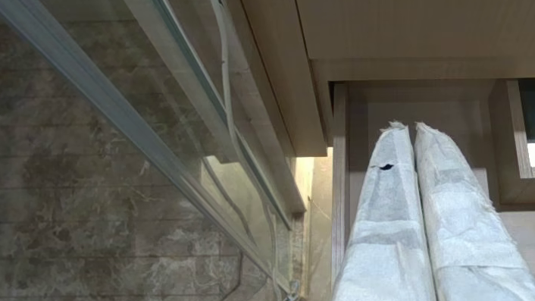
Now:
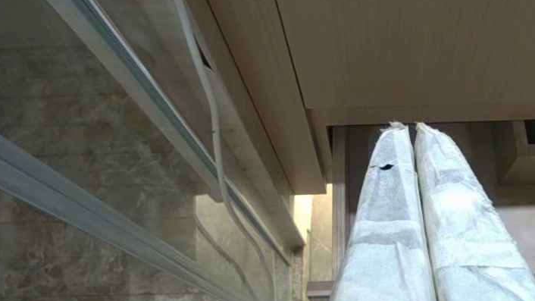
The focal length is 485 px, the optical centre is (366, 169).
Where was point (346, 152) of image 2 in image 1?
[347, 109]
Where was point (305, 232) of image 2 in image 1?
[305, 198]
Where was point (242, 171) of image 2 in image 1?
[248, 122]
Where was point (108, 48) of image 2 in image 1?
out of view
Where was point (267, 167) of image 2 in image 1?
[270, 119]
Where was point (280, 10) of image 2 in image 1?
out of view
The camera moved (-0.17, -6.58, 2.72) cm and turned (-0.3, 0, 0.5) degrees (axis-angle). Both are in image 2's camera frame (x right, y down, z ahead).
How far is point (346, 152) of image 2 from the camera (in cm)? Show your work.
In image 1: (347, 109)
Lens distortion: small
With the camera's turn undone = (347, 109) rotated by (0.3, 0, -0.5) degrees = (346, 107)
Parallax in y = 107 - 152 = -45 px
Pixels from centre = 107 - 169 = -62 px
Depth = (focal length * move down - pixels from centre * move ahead) / parallax = (485 * (-6.58) - (-62) * 2.72) / (-45) = (-3191.3 - (-168.64)) / (-45) = -3022.66 / (-45) = 67.2 cm
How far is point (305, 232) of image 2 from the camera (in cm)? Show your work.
In image 1: (305, 198)
Lens distortion: small
With the camera's turn undone = (305, 198) rotated by (0.3, 0, -0.5) degrees = (305, 196)
Parallax in y = 196 - 232 = -36 px
Pixels from centre = 196 - 169 = 27 px
Depth = (focal length * move down - pixels from centre * move ahead) / parallax = (485 * (-6.58) - 27 * 2.72) / (-36) = (-3191.3 - 73.44) / (-36) = -3264.74 / (-36) = 90.7 cm
